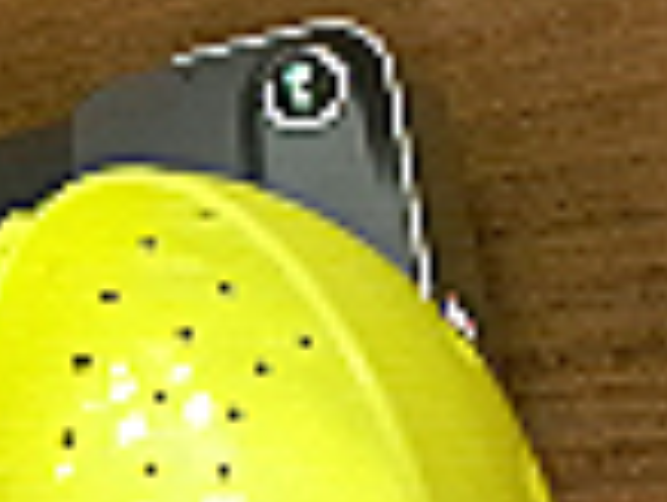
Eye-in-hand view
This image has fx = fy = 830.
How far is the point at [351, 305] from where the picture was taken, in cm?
About 14.6 cm.
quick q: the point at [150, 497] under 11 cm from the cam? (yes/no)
No.
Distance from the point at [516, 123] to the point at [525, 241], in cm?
The distance is about 11.1 cm.
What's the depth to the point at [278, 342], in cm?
It's roughly 18.9 cm from the lens.
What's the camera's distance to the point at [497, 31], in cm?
78.0 cm from the camera.
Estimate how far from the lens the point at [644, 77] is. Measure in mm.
Depth: 735 mm.
